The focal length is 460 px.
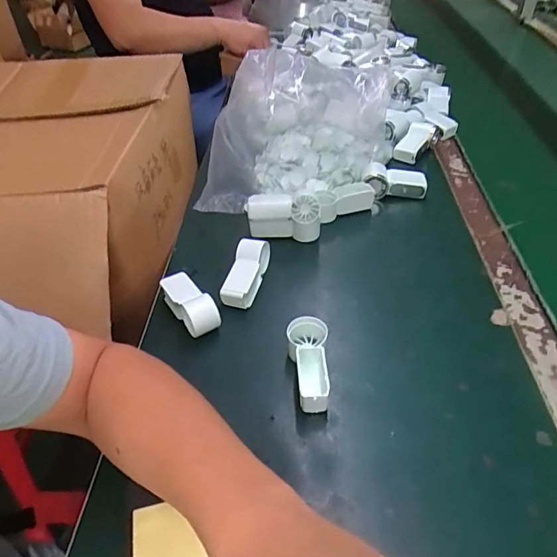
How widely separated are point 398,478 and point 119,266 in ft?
1.16

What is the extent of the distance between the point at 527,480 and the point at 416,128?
58.3 centimetres

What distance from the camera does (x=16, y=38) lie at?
1.69 meters

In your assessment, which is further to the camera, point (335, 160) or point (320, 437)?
point (335, 160)

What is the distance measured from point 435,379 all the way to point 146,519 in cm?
28.4

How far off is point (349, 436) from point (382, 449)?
2.9cm

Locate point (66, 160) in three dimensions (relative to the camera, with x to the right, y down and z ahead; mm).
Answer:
(-308, -171, 667)

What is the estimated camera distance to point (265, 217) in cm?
58.6

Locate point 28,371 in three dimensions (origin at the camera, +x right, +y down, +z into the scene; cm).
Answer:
(-16.1, 6.0, 29.6)

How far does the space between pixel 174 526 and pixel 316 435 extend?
0.14 m

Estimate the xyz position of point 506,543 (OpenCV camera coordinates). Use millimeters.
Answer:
(168, 196, 340)

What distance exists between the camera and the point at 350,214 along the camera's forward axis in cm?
64.2

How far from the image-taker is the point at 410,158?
2.409 feet

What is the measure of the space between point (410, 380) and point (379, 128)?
435 millimetres

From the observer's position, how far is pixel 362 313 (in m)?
0.53

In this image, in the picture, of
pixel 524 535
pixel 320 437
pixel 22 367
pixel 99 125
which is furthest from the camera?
pixel 99 125

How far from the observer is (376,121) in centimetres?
70.8

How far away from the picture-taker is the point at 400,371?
45.4 cm

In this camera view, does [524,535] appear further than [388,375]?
No

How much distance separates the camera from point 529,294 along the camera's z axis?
1.738 feet

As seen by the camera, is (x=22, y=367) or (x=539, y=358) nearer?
(x=22, y=367)

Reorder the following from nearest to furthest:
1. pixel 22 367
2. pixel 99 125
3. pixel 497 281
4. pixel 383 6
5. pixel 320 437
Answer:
pixel 22 367, pixel 320 437, pixel 497 281, pixel 99 125, pixel 383 6

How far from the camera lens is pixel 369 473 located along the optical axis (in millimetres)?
382
